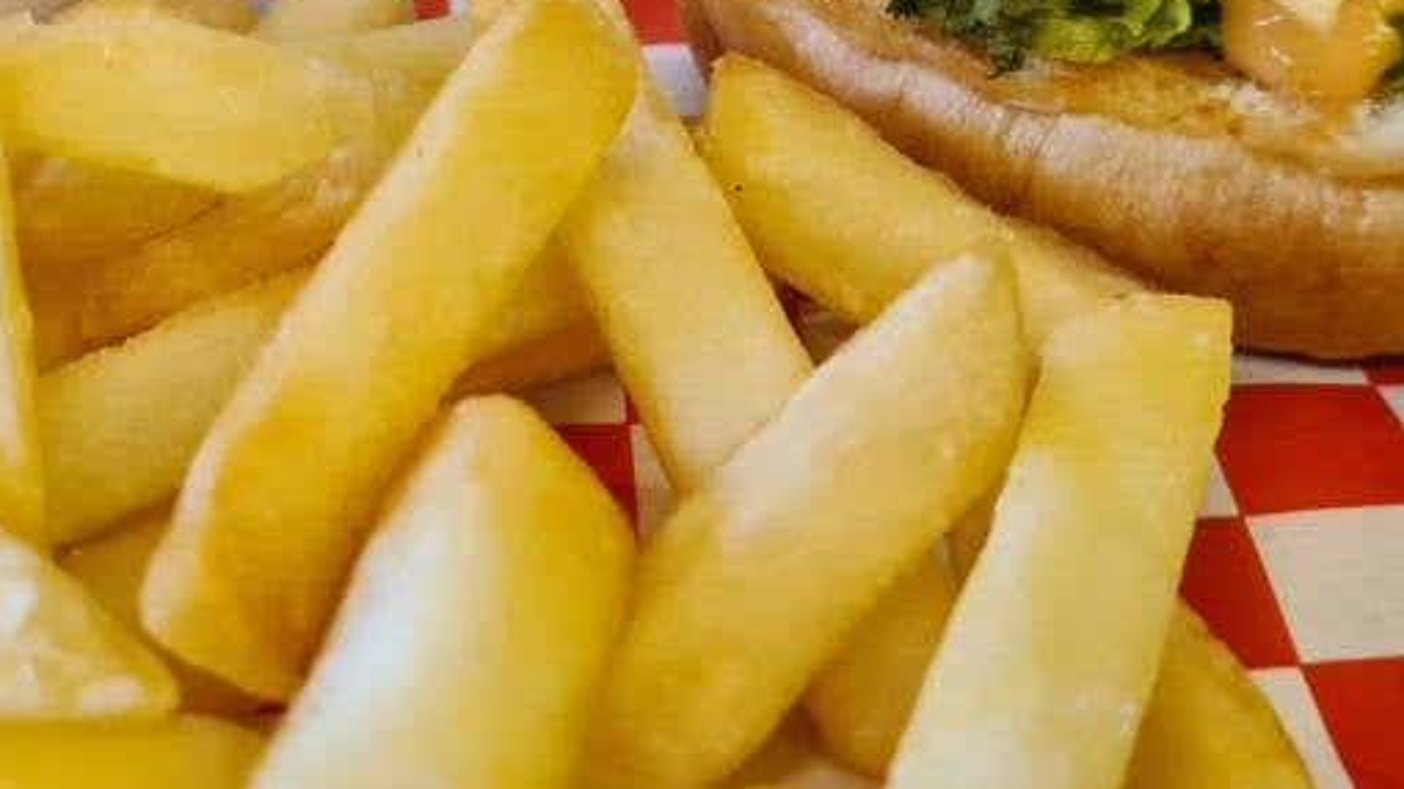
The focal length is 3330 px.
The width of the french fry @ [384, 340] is 13 millimetres.
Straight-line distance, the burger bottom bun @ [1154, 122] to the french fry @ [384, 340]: 90 millimetres.
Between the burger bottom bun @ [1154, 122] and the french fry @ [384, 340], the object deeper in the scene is the burger bottom bun.
